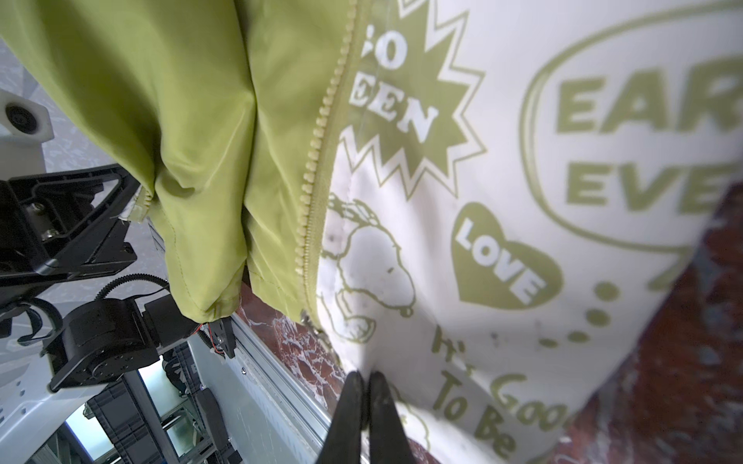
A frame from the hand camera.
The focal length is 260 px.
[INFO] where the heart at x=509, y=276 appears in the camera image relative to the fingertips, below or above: Above.
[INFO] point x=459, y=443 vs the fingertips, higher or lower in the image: Lower.
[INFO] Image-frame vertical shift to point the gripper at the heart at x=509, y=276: Up.
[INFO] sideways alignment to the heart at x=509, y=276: 41 mm to the right.
